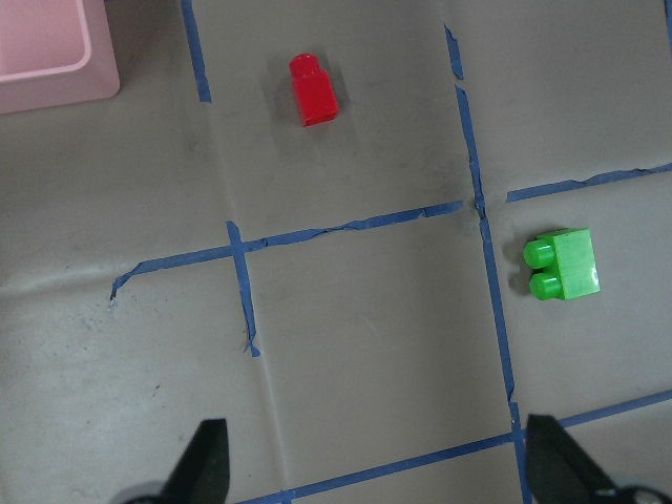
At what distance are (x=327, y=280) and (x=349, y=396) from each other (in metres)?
0.12

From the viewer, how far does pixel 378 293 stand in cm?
47.2

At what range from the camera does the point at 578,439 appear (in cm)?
51.0

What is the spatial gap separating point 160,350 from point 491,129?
37.8 cm

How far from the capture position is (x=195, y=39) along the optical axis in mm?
436

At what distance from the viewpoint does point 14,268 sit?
0.42 meters

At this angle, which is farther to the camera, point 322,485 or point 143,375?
point 322,485

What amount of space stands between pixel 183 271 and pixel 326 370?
0.16m

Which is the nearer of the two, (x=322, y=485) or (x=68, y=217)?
(x=68, y=217)

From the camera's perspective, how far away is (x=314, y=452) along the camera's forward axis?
18.56 inches

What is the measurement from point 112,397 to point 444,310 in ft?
1.05

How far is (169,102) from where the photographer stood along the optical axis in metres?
0.43

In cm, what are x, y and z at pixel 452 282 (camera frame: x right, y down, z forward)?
(11.2, 3.1, 48.1)

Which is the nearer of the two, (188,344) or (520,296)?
(188,344)

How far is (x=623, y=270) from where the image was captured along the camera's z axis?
1.660 ft

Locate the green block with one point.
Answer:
[564,268]

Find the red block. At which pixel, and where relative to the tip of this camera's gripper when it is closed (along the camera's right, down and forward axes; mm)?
[314, 89], offset (-32, -197, 260)

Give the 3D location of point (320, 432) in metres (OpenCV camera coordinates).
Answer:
(-0.017, 0.174, 0.471)

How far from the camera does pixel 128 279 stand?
0.44 metres
